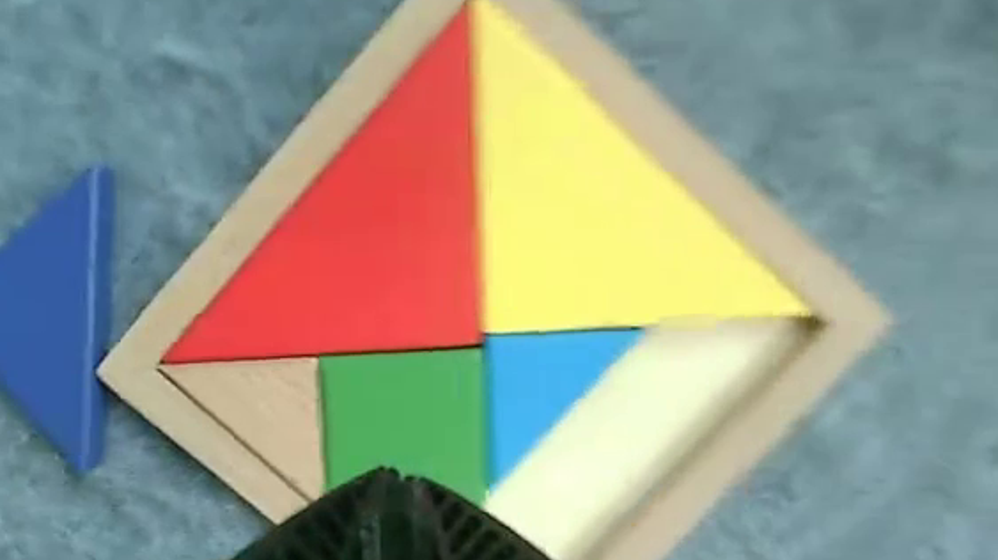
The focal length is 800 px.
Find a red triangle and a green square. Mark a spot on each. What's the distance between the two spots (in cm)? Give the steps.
Red triangle: at (373, 245), depth: about 16.7 cm
Green square: at (403, 412), depth: about 17.2 cm
Difference in the image plane: about 3.6 cm
Depth difference = 17.2 - 16.7 = 0.5 cm
Total distance = sqrt(difference in the image plane^2 + depth difference^2) = sqrt(3.6^2 + 0.5^2) = 3.6 cm
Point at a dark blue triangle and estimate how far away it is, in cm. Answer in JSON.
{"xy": [34, 316], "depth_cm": 16.9}
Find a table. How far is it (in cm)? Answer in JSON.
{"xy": [860, 22], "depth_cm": 16.9}
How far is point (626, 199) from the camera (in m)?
0.165
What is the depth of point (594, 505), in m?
0.183
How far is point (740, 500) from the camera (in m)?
0.184
